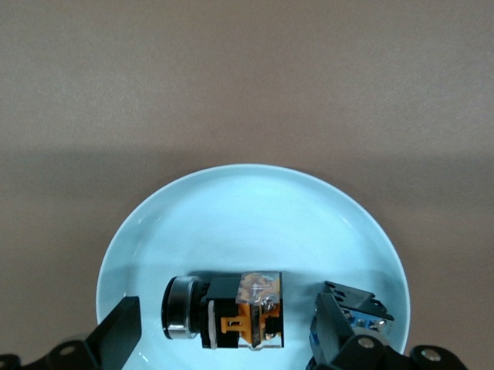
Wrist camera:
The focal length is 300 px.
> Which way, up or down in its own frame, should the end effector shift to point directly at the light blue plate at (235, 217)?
Up.
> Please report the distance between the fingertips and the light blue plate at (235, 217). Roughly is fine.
5 centimeters.
